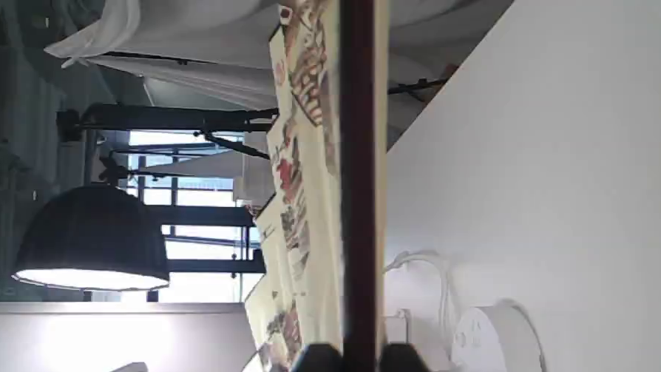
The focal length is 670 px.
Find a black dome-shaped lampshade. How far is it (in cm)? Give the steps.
Position in the image: (93, 248)
Edges: (90, 289), (94, 184)
Apparent span = sqrt((94 - 90)^2 + (289 - 184)^2) = 105 px
True span ≈ 54.0 cm
Depth = focal length * true span / apparent span = 670 * 54.0 / 105 = 344.6 cm
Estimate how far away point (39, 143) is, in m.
5.442
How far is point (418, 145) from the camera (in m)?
0.909
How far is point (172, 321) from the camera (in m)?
3.638
